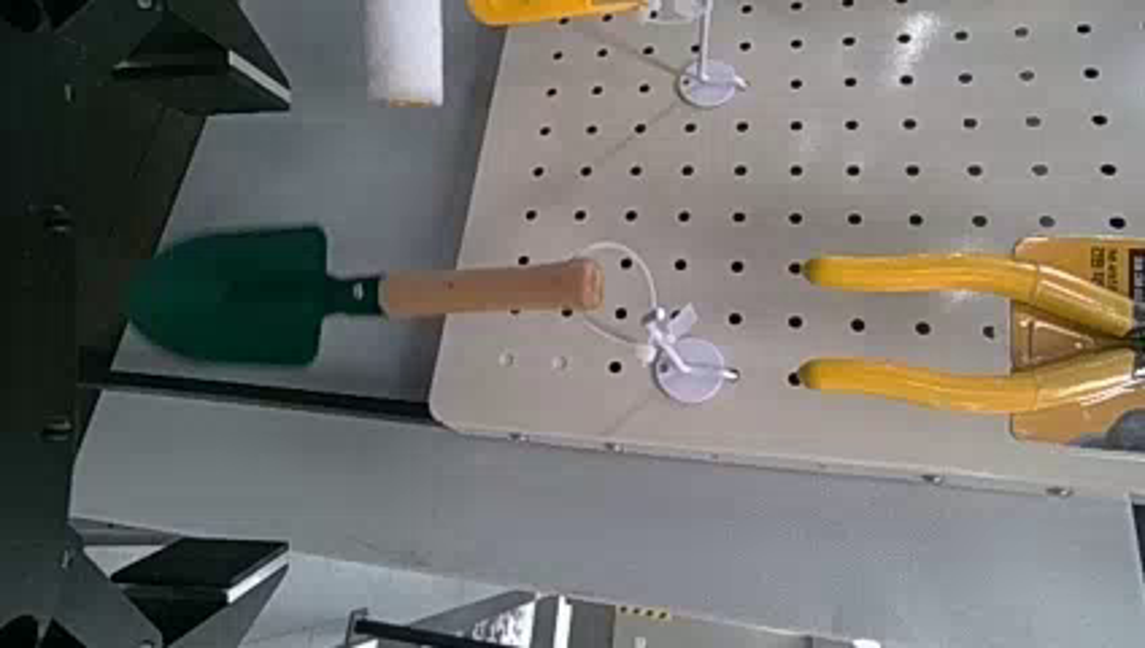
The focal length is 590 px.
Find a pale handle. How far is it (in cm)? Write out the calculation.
Location: (554, 287)
Endpoints: (381, 293), (600, 284)
Apparent span = √((600 - 381)² + (293 - 284)²) = 219 px
Real span ≈ 8.9 cm
Distance from the camera = focal length × real span / apparent span = 590 × 8.9 / 219 = 24.0 cm
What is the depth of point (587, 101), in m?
0.355
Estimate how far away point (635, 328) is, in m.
0.302
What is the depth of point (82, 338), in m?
0.388
